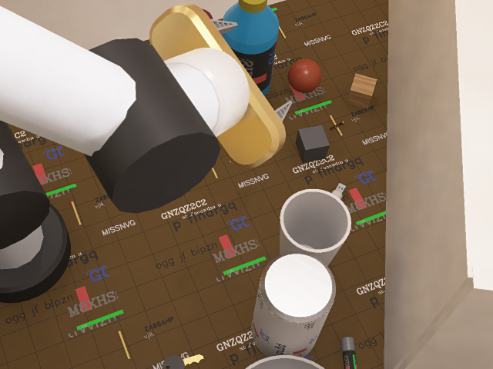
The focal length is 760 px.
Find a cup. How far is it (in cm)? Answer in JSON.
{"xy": [314, 224], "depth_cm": 76.7}
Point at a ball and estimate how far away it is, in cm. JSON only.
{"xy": [304, 75], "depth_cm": 87.4}
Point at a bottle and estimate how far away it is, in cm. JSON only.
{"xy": [253, 39], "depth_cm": 80.1}
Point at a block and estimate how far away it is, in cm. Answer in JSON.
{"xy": [361, 91], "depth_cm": 88.0}
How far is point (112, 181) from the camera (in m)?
0.492
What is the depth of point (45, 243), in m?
0.751
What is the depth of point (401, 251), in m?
0.728
